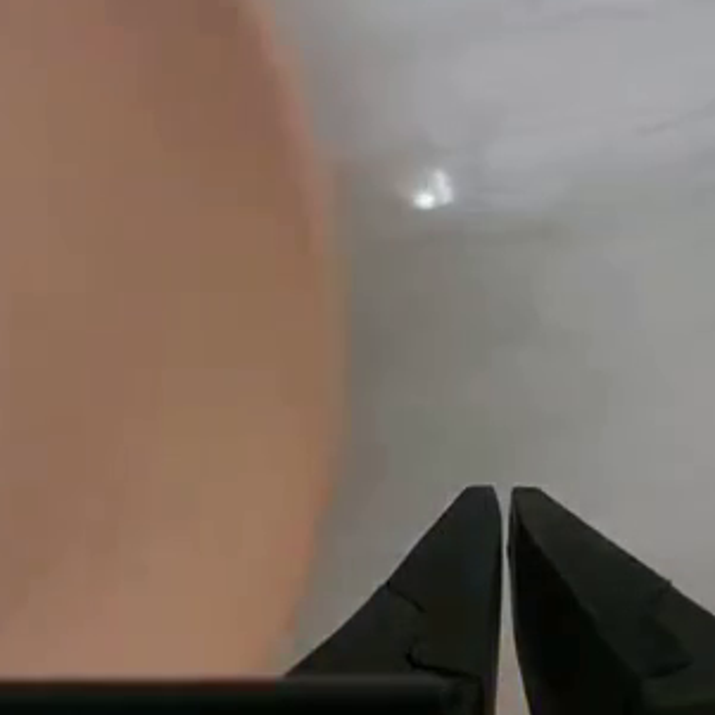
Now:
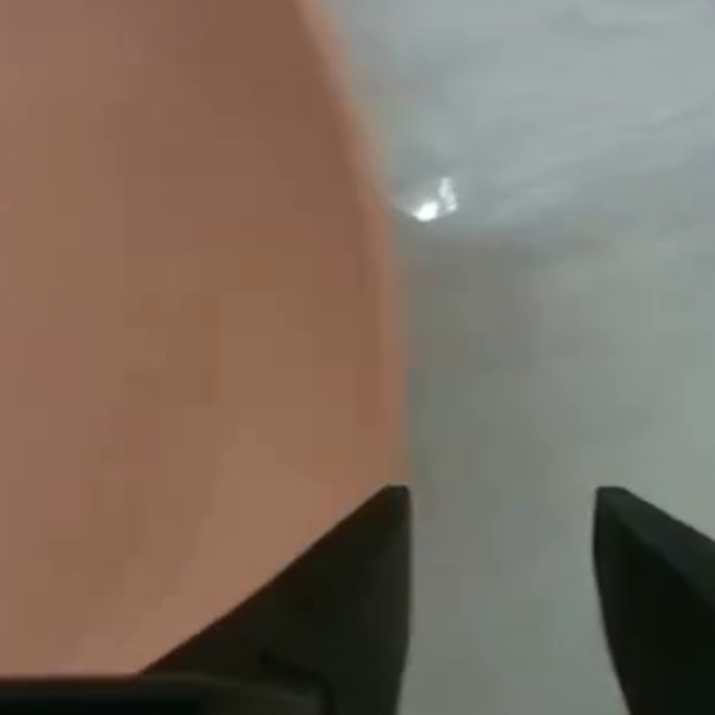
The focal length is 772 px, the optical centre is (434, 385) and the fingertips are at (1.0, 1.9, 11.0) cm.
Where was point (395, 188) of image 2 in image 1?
[387, 176]
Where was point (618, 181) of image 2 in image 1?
[607, 177]
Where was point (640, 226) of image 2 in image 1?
[627, 223]
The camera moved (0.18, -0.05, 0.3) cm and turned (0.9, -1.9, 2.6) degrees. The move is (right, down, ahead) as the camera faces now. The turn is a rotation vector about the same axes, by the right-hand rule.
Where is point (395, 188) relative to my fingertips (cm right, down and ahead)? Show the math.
Same point in image 1: (387, 176)
Lens distortion: small
Corrected for the turn = (387, 176) rotated by (-0.9, 1.9, -2.6) degrees = (404, 191)
Disparity in x = 404 - 395 = 9 px, too small to triangulate
Depth ~ 14.2 cm
Right of the camera = (x - centre x) * depth / focal length = (395 - 434) * 14.2 / 772 = -0.7 cm
Down from the camera = (y - centre y) * depth / focal length = (188 - 385) * 14.2 / 772 = -3.6 cm
Offset = (right, down, depth) - fingertips = (-0.7, -3.6, 14.2) - (1.0, 1.9, 11.0) = (-1.7, -5.5, 3.2) cm
Between the fingers? no
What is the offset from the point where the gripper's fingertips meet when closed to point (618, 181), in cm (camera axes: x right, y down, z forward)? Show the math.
Same point in image 1: (607, 177)
Lens distortion: small
Corrected for the turn = (607, 177) rotated by (-0.9, 1.9, -2.6) degrees = (624, 180)
Disparity in x = 624 - 618 = 6 px, too small to triangulate
Depth ~ 15.6 cm
Right of the camera = (x - centre x) * depth / focal length = (618 - 434) * 15.6 / 772 = 3.7 cm
Down from the camera = (y - centre y) * depth / focal length = (181 - 385) * 15.6 / 772 = -4.1 cm
Offset = (right, down, depth) - fingertips = (3.7, -4.1, 15.6) - (1.0, 1.9, 11.0) = (2.7, -6.0, 4.6) cm
Between the fingers? no
